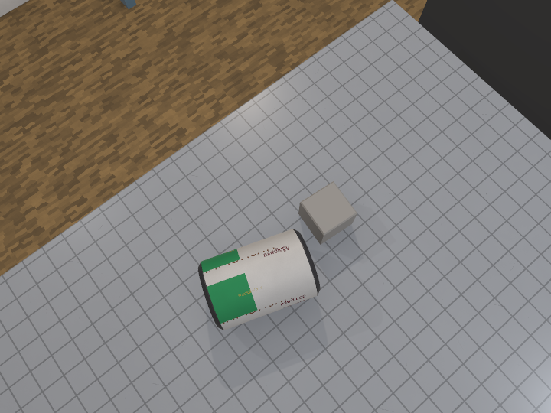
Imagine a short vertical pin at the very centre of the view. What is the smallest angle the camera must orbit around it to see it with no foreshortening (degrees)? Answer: 72
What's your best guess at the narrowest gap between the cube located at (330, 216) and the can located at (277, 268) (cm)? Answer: 2
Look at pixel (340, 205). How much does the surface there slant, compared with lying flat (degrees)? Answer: 0
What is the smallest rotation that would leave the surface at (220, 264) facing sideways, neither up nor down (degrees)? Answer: 54
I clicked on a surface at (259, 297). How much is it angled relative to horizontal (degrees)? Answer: 36
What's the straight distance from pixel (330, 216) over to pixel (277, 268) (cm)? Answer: 9
